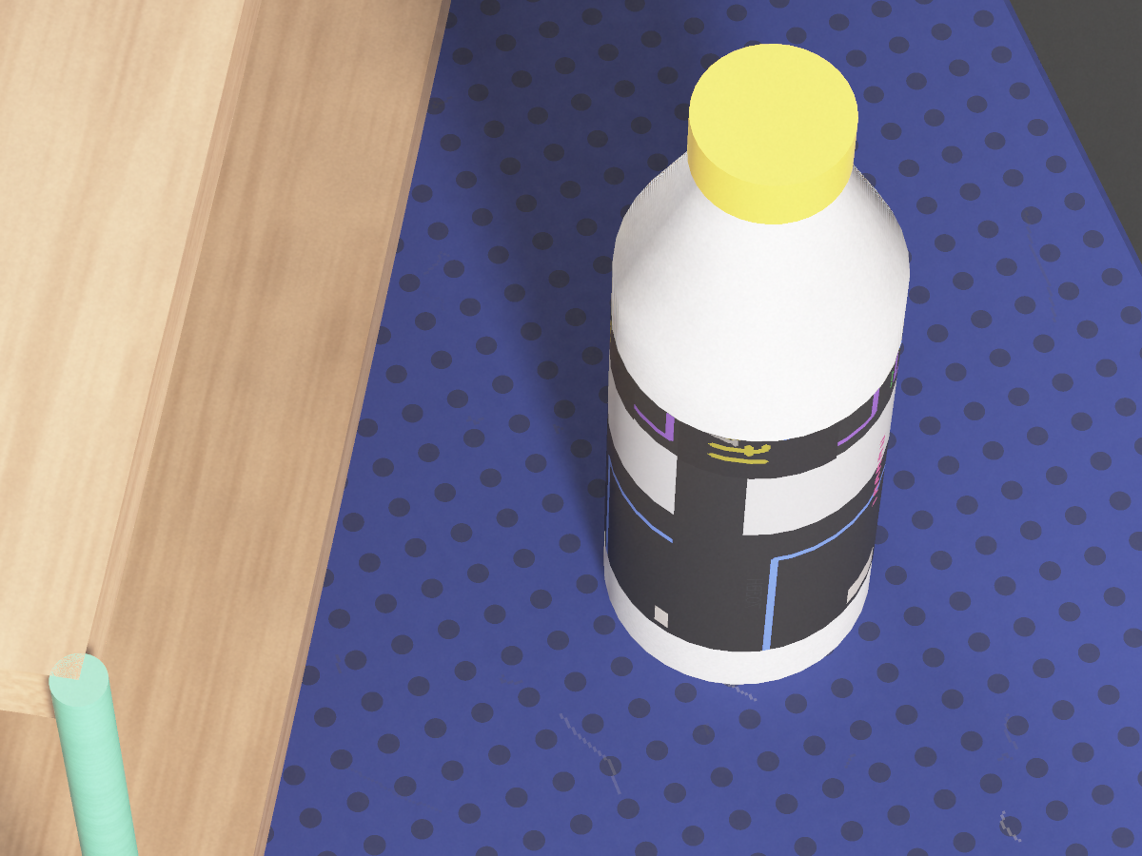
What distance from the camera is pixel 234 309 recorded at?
1.033m

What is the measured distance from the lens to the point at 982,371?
3.425 feet

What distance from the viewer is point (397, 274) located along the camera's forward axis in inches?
41.52

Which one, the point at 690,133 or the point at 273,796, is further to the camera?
the point at 273,796

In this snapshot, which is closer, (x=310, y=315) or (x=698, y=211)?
(x=698, y=211)

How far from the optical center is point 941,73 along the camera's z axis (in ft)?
3.546

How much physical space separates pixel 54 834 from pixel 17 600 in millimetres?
240

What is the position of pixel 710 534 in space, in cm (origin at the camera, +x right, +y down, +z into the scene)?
(2.7, 2.1, 95.2)

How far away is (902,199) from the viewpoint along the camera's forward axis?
41.93 inches

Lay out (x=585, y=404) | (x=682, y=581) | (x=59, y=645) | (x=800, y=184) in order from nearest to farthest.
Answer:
1. (x=59, y=645)
2. (x=800, y=184)
3. (x=682, y=581)
4. (x=585, y=404)

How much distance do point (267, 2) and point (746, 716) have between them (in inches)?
7.67

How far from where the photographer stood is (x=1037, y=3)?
217.6cm

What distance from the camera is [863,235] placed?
895 mm

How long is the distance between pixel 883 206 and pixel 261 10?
0.682 ft

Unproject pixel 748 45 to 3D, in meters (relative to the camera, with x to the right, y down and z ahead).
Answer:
(0.039, -0.085, 1.084)

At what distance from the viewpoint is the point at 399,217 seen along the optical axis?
105.3 centimetres

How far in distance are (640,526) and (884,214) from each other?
0.094 metres
